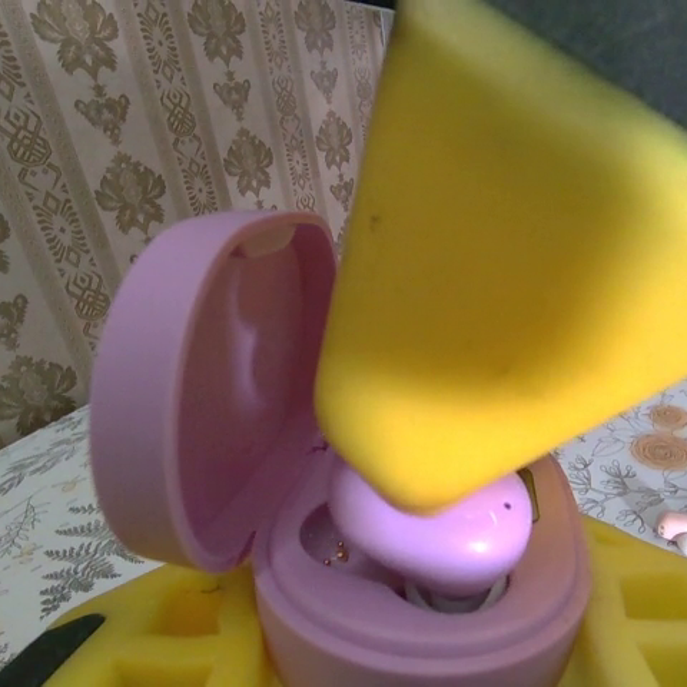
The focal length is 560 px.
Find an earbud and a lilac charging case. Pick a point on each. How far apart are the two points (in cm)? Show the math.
Earbud: pixel (455, 554), depth ≈ 5.3 cm
Lilac charging case: pixel (213, 458), depth ≈ 6.5 cm
Difference in the image plane ≈ 2.8 cm
Depth difference = 6.5 − 5.3 = 1.2 cm
Total distance = √(difference in the image plane² + depth difference²) = √(2.8² + 1.2²) = 3.0 cm
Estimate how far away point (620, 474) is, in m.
0.347
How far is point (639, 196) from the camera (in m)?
0.031
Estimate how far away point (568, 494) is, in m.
0.075
